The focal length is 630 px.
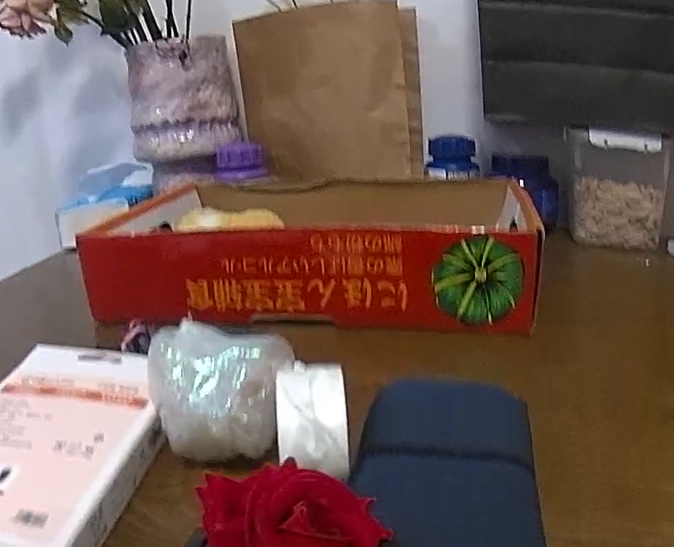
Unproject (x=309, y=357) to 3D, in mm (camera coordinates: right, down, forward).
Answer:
(-17, 52, 386)

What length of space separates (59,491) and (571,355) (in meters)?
0.305

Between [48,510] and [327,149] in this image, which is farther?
[327,149]

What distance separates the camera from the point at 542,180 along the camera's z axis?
0.673 m

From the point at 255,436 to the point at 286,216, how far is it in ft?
1.368

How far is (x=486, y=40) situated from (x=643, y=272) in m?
0.275

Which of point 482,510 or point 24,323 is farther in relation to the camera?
point 24,323

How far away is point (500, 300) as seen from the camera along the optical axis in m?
0.399

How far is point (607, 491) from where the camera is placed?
24.1cm

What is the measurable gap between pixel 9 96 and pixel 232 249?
730 millimetres

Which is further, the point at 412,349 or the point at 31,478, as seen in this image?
the point at 412,349

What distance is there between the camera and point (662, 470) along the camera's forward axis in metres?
0.251

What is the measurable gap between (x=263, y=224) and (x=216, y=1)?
16.15 inches

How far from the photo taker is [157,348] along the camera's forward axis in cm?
26.2

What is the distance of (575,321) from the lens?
0.430 meters

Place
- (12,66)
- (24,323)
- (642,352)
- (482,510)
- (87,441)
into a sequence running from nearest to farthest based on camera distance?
(482,510), (87,441), (642,352), (24,323), (12,66)

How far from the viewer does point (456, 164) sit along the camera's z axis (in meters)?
0.700

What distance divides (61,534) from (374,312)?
0.872 ft

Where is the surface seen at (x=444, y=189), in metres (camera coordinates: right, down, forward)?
(0.105, -0.084, 0.609)

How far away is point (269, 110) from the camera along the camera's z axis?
743mm

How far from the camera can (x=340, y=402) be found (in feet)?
0.757

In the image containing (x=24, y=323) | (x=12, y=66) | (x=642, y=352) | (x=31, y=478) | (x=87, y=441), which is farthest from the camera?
(x=12, y=66)

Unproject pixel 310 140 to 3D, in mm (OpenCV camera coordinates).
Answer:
(-29, -157, 722)
